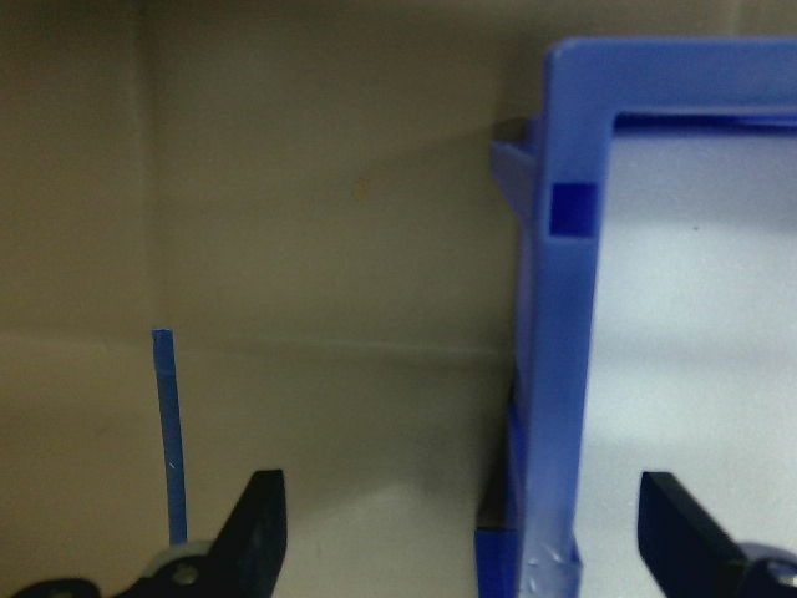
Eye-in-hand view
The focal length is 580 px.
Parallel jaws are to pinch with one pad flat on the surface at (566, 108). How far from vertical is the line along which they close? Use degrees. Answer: 6 deg.
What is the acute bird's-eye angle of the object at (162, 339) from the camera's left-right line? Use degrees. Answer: 88 deg.
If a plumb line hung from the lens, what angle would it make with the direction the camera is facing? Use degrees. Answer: 17 deg.
